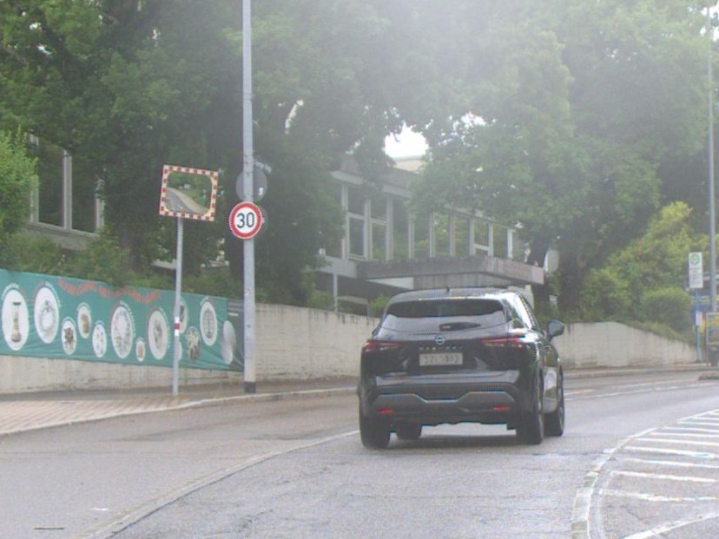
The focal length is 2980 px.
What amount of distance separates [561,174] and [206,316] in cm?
2351

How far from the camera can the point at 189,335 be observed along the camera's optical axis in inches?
2202

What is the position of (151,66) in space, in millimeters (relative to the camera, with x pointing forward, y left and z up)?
(53846, 3755, 3645)

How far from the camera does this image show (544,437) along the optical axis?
2886 cm

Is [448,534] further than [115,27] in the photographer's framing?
No

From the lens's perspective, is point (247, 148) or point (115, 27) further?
point (247, 148)

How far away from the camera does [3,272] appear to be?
161 feet

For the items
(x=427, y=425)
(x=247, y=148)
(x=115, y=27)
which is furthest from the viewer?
(x=247, y=148)

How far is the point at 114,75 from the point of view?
5746cm

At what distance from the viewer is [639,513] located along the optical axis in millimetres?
20800

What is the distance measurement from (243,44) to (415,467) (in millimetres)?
28569

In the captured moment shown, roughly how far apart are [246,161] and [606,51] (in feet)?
74.7

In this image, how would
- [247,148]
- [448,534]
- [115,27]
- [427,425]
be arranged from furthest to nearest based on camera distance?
[247,148] → [115,27] → [427,425] → [448,534]

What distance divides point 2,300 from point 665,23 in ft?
109

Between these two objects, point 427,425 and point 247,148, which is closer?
point 427,425

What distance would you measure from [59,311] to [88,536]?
31.6 meters

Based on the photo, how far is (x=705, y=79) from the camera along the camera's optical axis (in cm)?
7926

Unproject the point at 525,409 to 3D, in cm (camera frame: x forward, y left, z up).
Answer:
(2885, -161, -134)

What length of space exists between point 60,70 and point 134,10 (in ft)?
7.52

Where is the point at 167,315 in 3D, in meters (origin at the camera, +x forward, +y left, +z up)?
(55.11, 3.56, -0.85)

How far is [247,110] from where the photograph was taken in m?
55.6

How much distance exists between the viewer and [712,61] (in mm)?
79503

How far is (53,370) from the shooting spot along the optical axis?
50515 millimetres
